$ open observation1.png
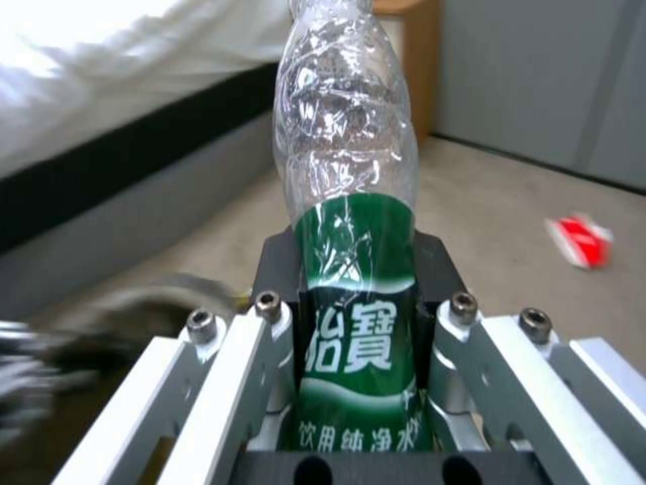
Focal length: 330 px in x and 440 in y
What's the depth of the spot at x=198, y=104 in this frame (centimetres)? Close to 100 cm.
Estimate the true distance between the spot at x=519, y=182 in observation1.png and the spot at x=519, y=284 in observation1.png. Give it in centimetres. Best guess: 44 cm.
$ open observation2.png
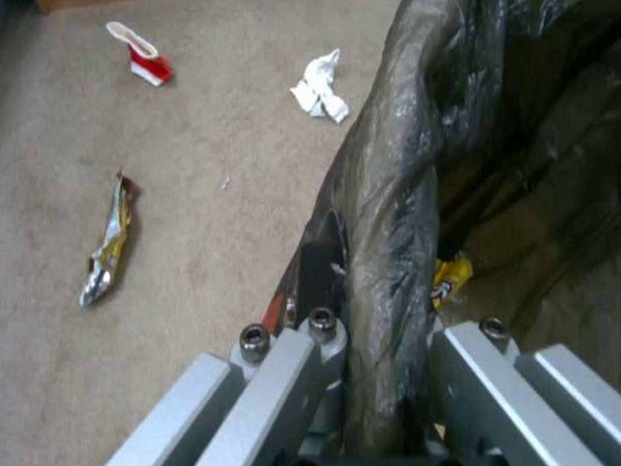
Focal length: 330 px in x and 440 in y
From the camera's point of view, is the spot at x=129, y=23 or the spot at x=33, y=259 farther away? Probably the spot at x=129, y=23.
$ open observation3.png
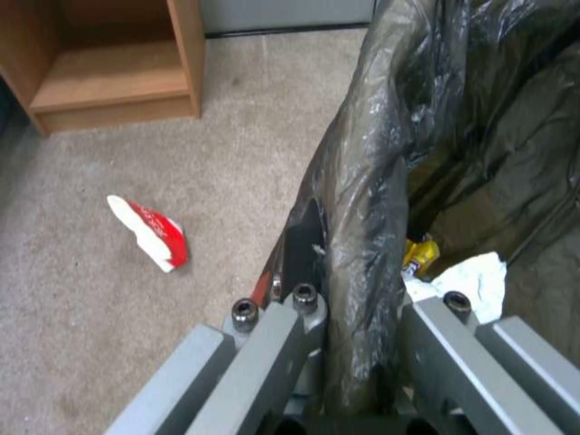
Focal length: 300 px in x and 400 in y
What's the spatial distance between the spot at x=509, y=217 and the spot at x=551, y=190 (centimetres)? Close to 3 cm.
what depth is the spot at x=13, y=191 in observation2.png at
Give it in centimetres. It's about 65 cm away.
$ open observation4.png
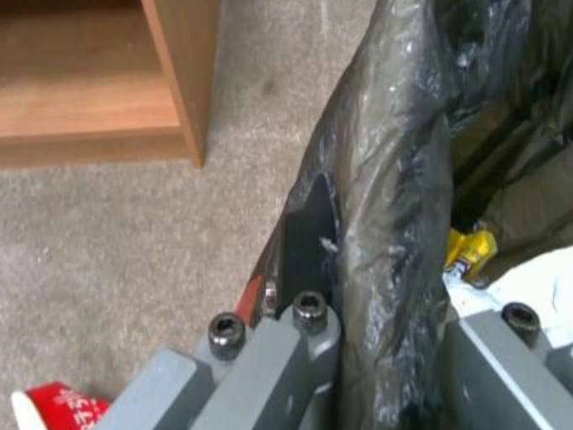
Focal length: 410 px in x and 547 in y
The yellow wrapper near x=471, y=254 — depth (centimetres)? 28 cm or so.
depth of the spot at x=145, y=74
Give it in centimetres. Roughly 58 cm.
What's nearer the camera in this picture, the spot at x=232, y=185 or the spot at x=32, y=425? The spot at x=32, y=425 is closer to the camera.
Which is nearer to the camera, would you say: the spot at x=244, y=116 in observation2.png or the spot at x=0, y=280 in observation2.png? The spot at x=0, y=280 in observation2.png is the nearer one.
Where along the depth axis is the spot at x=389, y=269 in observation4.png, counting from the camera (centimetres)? Depth: 10 cm.
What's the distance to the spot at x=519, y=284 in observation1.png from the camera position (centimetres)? Somewhere near 84 cm.
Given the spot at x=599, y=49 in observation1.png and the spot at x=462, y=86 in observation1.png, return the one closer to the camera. The spot at x=599, y=49 in observation1.png sits closer.
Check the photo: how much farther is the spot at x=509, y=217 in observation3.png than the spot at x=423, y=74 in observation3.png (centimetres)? Estimated 10 cm.
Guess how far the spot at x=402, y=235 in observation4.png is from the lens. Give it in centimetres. About 10 cm.
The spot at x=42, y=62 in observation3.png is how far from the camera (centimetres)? Close to 73 cm.
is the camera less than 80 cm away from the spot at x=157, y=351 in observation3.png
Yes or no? yes
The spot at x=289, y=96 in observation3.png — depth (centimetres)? About 81 cm from the camera.
